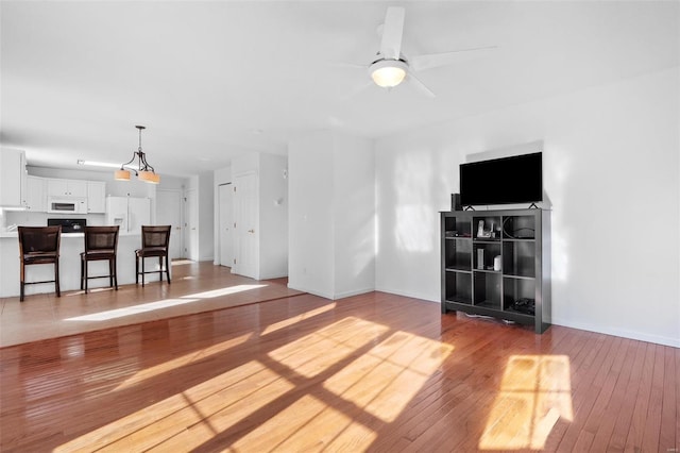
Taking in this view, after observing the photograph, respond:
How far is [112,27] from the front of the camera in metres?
2.43

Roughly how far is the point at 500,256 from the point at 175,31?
3.86m

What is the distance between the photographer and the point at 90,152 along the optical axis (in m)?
6.79

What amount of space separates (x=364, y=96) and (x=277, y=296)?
3238 millimetres

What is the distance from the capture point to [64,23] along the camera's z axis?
2395 millimetres

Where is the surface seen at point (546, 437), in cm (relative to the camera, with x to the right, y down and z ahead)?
(114, 116, 181)

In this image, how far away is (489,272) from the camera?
13.1ft

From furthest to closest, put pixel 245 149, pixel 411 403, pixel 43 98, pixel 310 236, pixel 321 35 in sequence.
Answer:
pixel 245 149 → pixel 310 236 → pixel 43 98 → pixel 321 35 → pixel 411 403

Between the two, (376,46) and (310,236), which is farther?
(310,236)

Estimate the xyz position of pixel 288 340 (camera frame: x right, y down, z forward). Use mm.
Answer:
(-517, 1145, 3303)

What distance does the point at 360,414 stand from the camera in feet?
6.71

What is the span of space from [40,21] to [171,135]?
3279mm

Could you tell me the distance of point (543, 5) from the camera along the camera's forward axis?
2236mm

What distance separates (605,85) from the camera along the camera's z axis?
136 inches

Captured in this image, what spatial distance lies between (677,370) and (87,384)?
14.8 feet

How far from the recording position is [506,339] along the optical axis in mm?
3314

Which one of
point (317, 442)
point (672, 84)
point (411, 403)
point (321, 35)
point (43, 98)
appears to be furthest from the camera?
point (43, 98)

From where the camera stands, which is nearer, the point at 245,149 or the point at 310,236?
the point at 310,236

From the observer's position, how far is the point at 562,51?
9.27 ft

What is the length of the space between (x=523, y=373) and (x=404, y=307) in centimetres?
206

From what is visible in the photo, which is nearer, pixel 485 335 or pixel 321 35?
pixel 321 35

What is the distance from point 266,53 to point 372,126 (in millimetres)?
2424

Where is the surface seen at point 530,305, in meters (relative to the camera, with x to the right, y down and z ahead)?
(2.19, 0.91, 3.79)
